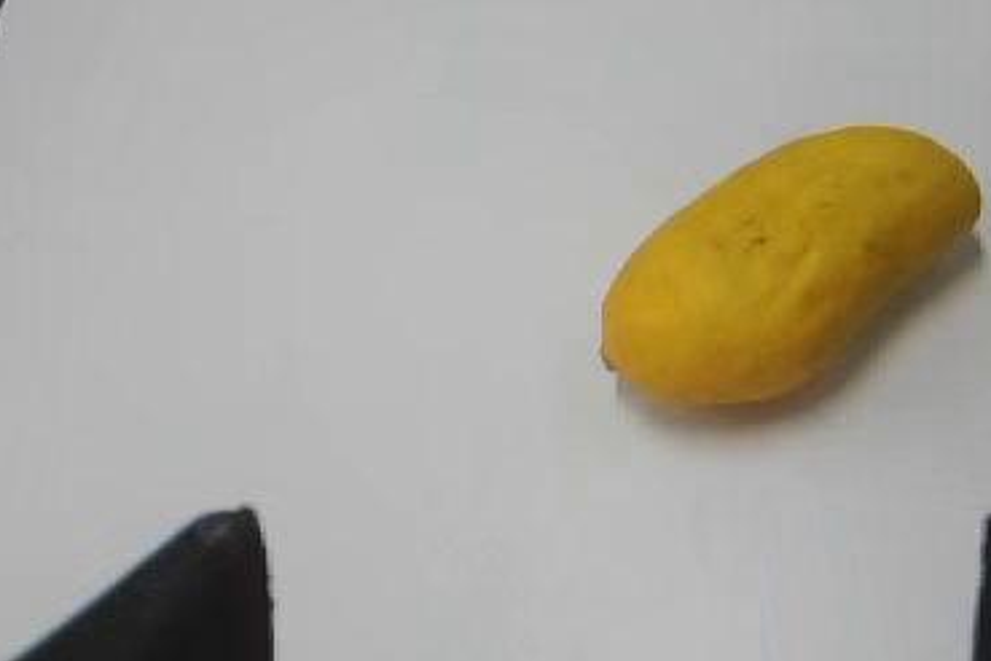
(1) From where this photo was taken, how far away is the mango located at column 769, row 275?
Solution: 36.6 centimeters
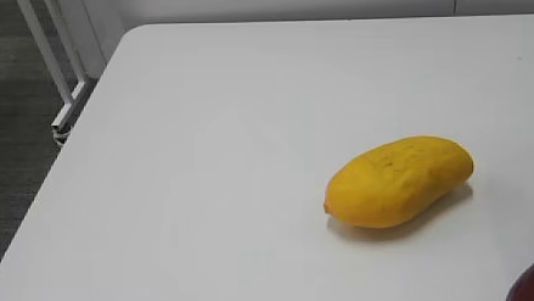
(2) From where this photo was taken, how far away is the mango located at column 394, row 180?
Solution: 43.7 centimeters
